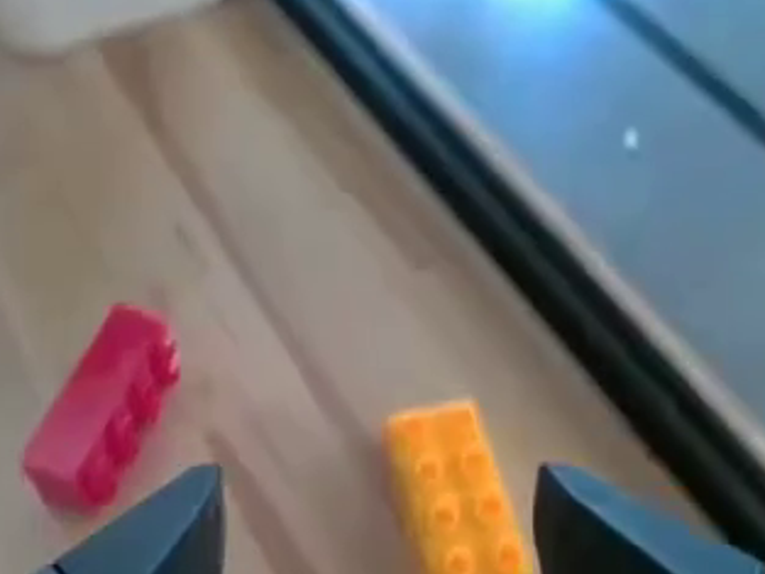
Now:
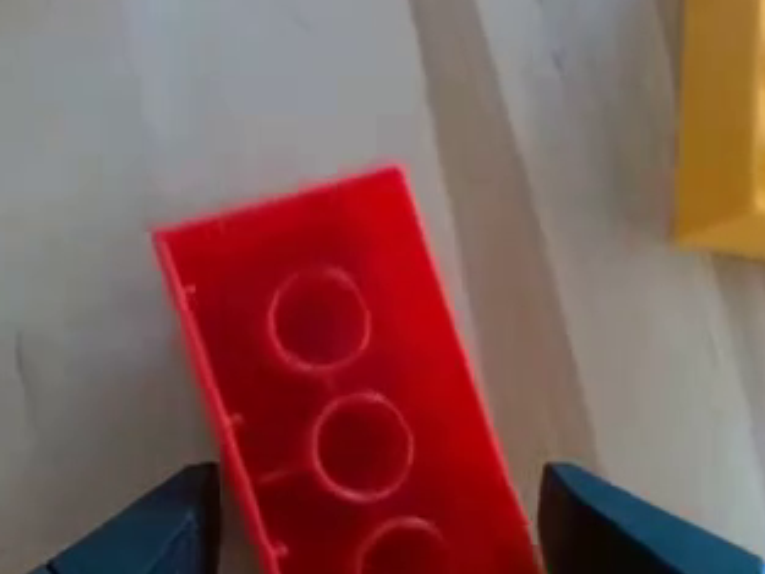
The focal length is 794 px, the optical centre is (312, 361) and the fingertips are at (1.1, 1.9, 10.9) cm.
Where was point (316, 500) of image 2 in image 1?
out of view
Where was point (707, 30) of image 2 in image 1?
[402, 512]
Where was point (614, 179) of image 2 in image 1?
out of view
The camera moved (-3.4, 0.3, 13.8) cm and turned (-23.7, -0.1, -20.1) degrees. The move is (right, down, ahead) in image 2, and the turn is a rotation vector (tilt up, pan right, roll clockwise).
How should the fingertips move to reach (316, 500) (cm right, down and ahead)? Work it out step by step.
Match in image 1: out of view, so can't triangulate
Depth by eye: about 9.3 cm
Right of the camera = (x - centre x) * depth / focal length = (316 - 312) * 9.3 / 794 = 0.0 cm
Down from the camera = (y - centre y) * depth / focal length = (500 - 361) * 9.3 / 794 = 1.6 cm
From the fingertips = (right, down, depth) - fingertips = (0.0, 1.6, 9.3) - (1.1, 1.9, 10.9) = (-1.1, -0.3, -1.6) cm
Between the fingers? yes
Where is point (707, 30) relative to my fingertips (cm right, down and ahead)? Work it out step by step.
Match in image 1: (402, 512)
Lens distortion: small
Corrected for the turn = (402, 512) rotated by (23.7, 0.1, 20.1) degrees = (404, 208)
Disparity in x = 404 - 707 = -303 px
Pixels from centre = 404 - 312 = 92 px
Depth = (focal length * move right - pixels from centre * move ahead) / disparity = (794 * (-3.4) - 92 * 13.8) / (-303) = (-2699.6 - 1269.6) / (-303) = -3969.2 / (-303) = 13.1 cm
Right of the camera = (x - centre x) * depth / focal length = (707 - 312) * 13.1 / 794 = 6.5 cm
Down from the camera = (y - centre y) * depth / focal length = (30 - 361) * 13.1 / 794 = -5.5 cm
From the fingertips = (right, down, depth) - fingertips = (6.5, -5.5, 13.1) - (1.1, 1.9, 10.9) = (5.4, -7.4, 2.2) cm
Between the fingers? no
